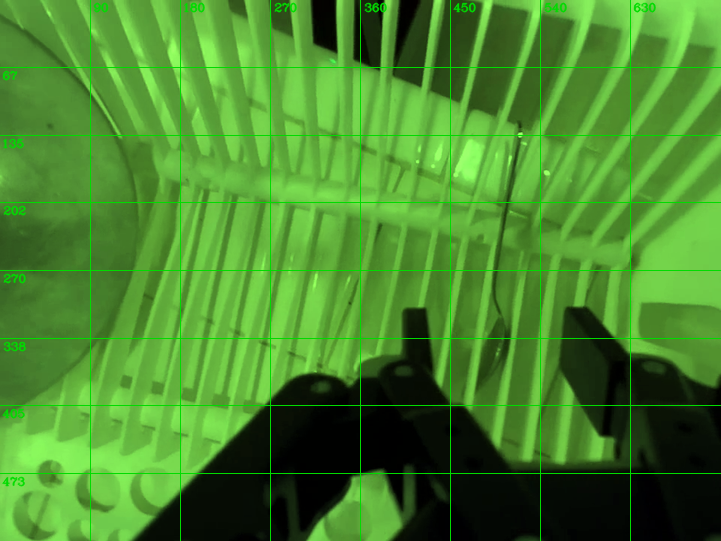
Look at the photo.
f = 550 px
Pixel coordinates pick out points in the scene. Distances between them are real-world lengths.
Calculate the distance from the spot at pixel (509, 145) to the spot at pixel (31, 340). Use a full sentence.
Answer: The vector from the spot at pixel (509, 145) to the spot at pixel (31, 340) has a length of 229 mm.
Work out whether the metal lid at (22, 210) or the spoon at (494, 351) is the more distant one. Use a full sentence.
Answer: Looking at the metal lid at (22, 210) and the spoon at (494, 351), the one further back is the spoon.
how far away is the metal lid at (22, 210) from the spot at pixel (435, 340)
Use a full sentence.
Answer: The spot at pixel (435, 340) and the metal lid at (22, 210) are 183 mm apart.
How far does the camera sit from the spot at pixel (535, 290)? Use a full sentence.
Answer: Looking through the camera, the spot at pixel (535, 290) is about 267 mm away.
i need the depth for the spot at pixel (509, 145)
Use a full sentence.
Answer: The spot at pixel (509, 145) has a depth from the camera of 273 mm.
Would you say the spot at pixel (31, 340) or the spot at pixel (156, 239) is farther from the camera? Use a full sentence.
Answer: Checking the spot at pixel (31, 340) against the spot at pixel (156, 239), the farther from the camera turns out to be the spot at pixel (156, 239).
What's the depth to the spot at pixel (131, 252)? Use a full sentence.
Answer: In camera coordinates, the spot at pixel (131, 252) has a depth of 260 mm.
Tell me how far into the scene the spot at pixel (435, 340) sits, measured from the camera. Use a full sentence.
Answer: Looking through the camera, the spot at pixel (435, 340) is about 273 mm away.
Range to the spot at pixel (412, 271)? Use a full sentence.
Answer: The camera's distance to the spot at pixel (412, 271) comes out to 275 mm.
